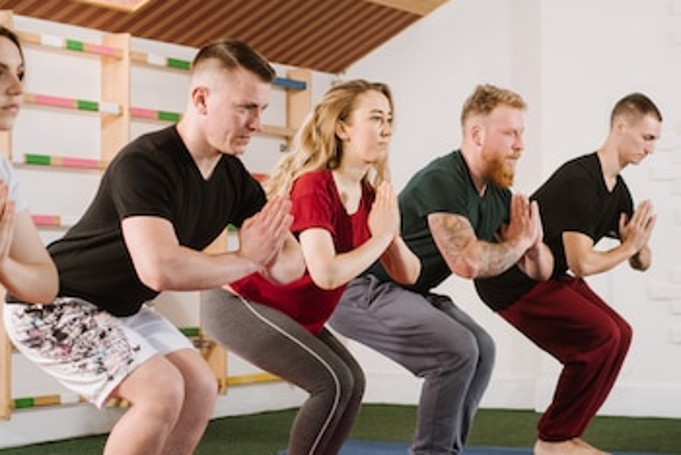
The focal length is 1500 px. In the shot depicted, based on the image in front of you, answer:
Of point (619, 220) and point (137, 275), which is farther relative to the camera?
point (619, 220)

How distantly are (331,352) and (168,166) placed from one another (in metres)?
0.90

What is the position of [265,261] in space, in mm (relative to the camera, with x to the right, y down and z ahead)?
(-175, 80, 3524)

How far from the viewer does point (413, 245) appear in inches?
196

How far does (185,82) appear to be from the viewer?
7.72 metres

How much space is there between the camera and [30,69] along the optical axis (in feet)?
21.8

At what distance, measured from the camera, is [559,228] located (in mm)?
5681

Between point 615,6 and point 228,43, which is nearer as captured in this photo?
point 228,43

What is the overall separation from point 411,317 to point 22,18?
2.72 meters

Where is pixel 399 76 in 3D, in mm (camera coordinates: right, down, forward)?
(342, -869, 8660)

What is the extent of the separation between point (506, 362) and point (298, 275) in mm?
4537

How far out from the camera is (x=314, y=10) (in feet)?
26.1

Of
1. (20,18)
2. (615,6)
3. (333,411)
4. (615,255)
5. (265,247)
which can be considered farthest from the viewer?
(615,6)

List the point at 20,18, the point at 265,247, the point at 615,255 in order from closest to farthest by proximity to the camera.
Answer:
the point at 265,247 → the point at 615,255 → the point at 20,18

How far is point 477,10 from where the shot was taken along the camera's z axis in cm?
846

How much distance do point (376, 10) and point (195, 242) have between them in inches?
186

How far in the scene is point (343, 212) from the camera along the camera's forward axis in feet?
14.2

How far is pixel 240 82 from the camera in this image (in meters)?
3.61

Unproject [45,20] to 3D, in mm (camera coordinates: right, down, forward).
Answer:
(-1312, -923, 6754)

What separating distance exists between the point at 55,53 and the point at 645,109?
2.68 meters

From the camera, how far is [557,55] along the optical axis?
26.1 ft

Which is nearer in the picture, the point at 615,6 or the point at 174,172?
the point at 174,172

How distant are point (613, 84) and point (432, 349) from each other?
340 centimetres
